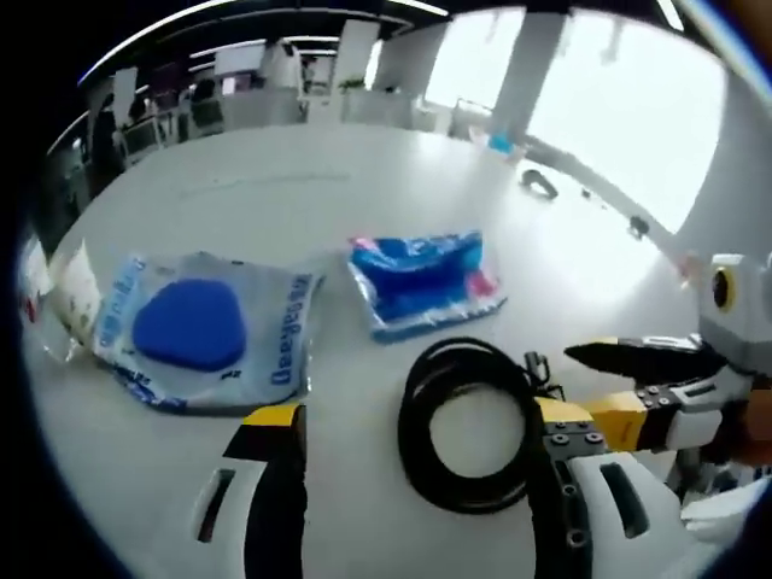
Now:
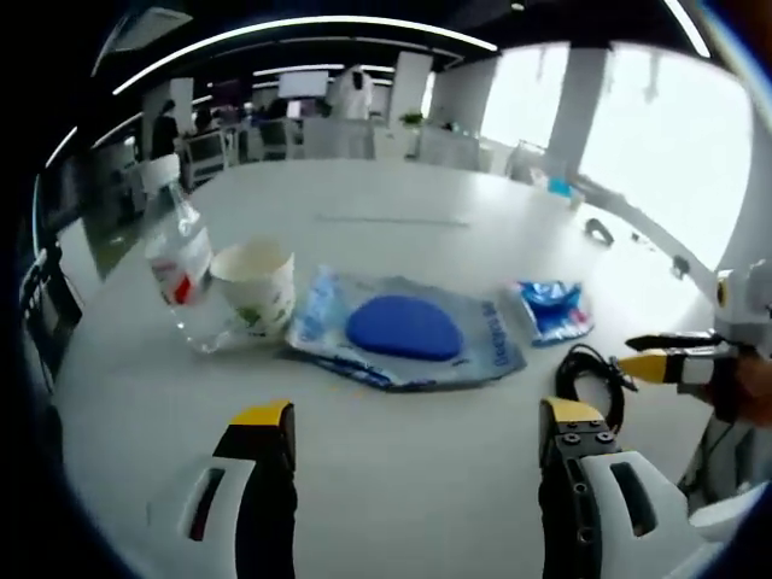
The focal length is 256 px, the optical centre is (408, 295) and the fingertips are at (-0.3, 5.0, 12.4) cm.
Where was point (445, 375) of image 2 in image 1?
[200, 394]
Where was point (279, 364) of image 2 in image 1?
[93, 374]
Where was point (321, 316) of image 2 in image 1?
[122, 315]
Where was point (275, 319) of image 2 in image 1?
[82, 325]
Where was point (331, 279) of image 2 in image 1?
[137, 268]
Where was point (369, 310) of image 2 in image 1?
[159, 303]
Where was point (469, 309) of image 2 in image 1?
[272, 290]
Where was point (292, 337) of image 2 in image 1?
[95, 343]
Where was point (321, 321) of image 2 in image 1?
[121, 321]
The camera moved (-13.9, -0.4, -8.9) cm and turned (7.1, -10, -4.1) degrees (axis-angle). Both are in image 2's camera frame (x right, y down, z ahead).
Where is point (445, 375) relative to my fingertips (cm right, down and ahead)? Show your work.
Same point in image 1: (200, 394)
Lens distortion: too large to triangulate
Depth by eye ≈ 21.2 cm
Right of the camera ≈ 3.2 cm
Down from the camera ≈ 6.9 cm
Offset = (right, down, depth) - fingertips = (3.2, 6.9, 21.2) - (-0.3, 5.0, 12.4) = (3.5, 1.9, 8.8) cm
Between the fingers? no
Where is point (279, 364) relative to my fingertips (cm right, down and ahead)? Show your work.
Same point in image 1: (93, 374)
Lens distortion: too large to triangulate
Depth by eye ≈ 19.9 cm
Right of the camera ≈ -11.4 cm
Down from the camera ≈ 6.1 cm
Offset = (right, down, depth) - fingertips = (-11.4, 6.1, 19.9) - (-0.3, 5.0, 12.4) = (-11.1, 1.1, 7.5) cm
Between the fingers? no
